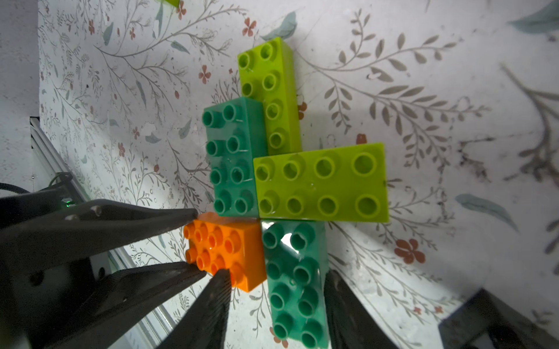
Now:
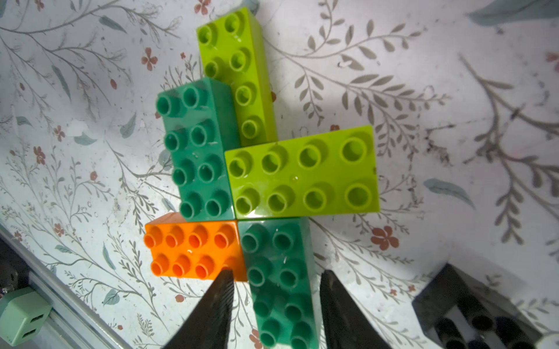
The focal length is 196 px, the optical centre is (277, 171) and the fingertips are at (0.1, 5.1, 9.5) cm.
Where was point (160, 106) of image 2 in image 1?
[205, 118]
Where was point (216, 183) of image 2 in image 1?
[244, 184]
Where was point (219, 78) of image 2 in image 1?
[253, 96]
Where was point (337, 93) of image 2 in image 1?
[365, 104]
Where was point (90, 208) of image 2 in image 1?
[152, 194]
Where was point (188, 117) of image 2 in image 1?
[226, 128]
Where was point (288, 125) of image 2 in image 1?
[316, 132]
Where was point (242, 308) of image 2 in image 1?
[264, 300]
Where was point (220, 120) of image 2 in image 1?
[251, 131]
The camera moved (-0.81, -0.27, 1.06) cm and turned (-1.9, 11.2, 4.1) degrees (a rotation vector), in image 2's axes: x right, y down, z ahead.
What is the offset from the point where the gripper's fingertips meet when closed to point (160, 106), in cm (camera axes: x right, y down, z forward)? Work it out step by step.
Same point in image 1: (205, 118)
Lens distortion: small
With the camera's turn undone = (205, 118) rotated by (1.9, -11.2, -4.1) degrees = (152, 113)
Shift in x = 152 - 160 = -8 px, too small to triangulate
Depth by eye ≈ 9.4 cm
Right of the camera ≈ -5.6 cm
Down from the camera ≈ -2.9 cm
Offset = (right, down, depth) - fingertips = (-5.6, -2.9, 9.4) - (0.1, 5.1, 9.5) = (-5.7, -8.0, -0.1) cm
Would closing now pinch that exact spot? no
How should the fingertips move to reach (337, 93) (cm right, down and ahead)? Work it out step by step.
Same point in image 1: (365, 104)
Lens distortion: small
With the camera's turn undone = (365, 104) rotated by (1.9, -11.2, -4.1) degrees = (318, 97)
Shift in x = 318 - 337 = -19 px
Pixels from centre = 318 - 277 = 41 px
Depth = (focal length * move right - pixels from centre * move ahead) / shift = (196 * (-0.81) - 41 * 1.06) / (-19) = (-158.76 - 43.46) / (-19) = -202.22 / (-19) = 10.6 cm
Right of the camera ≈ 3.3 cm
Down from the camera ≈ -3.9 cm
Offset = (right, down, depth) - fingertips = (3.3, -3.9, 10.6) - (0.1, 5.1, 9.5) = (3.2, -9.0, 1.1) cm
Would closing now pinch that exact spot? no
